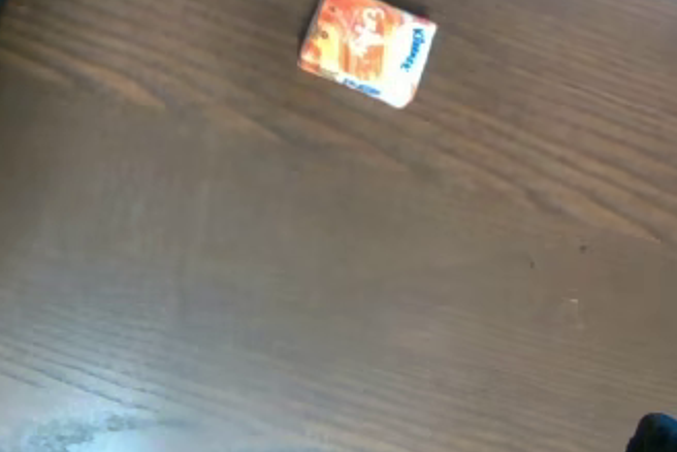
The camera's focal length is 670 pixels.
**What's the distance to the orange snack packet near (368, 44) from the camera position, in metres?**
about 0.416 metres

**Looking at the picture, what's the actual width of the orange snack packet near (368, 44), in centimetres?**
about 7.5 centimetres

